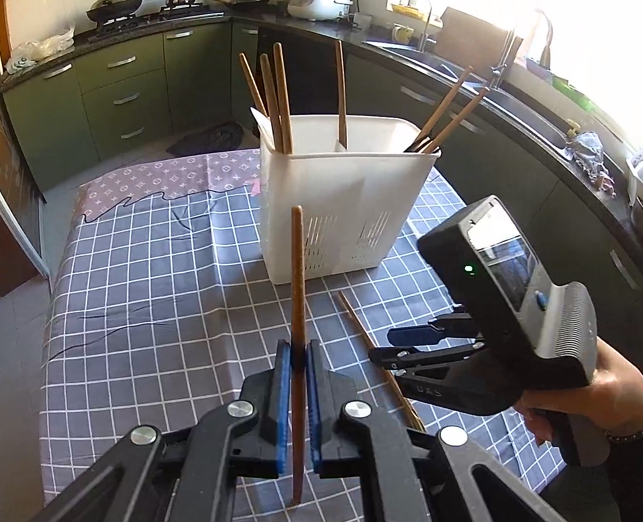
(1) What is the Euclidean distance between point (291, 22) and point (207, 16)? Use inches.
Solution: 20.3
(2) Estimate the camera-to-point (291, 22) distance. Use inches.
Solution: 43.6
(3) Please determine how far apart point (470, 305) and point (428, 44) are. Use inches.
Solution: 56.0
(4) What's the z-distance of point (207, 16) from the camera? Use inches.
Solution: 46.5
